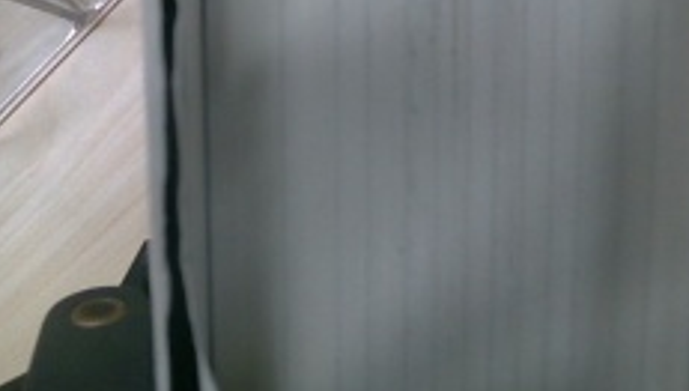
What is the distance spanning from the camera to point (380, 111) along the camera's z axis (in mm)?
58

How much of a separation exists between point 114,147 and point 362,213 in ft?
0.739

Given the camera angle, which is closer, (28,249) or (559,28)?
(559,28)

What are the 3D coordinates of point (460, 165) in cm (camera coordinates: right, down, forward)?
(1.0, -0.3, 5.8)

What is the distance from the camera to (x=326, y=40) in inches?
2.23

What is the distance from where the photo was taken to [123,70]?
0.257 m

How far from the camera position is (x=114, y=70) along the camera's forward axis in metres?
0.257

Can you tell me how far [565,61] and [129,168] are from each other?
0.233 metres

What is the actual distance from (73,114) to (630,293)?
24.5 centimetres

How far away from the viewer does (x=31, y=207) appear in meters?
0.262

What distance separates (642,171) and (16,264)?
0.265 metres

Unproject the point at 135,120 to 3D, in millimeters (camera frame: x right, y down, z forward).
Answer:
(-86, -31, 260)

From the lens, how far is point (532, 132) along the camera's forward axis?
58 millimetres

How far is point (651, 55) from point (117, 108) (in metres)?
0.237

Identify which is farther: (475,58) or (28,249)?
(28,249)

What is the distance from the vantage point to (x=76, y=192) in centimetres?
26.3

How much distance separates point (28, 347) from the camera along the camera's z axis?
0.271 metres

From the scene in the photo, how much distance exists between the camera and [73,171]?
0.261 meters

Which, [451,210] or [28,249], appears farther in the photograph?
[28,249]

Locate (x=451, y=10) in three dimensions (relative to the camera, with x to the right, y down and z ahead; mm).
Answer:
(9, -16, 56)
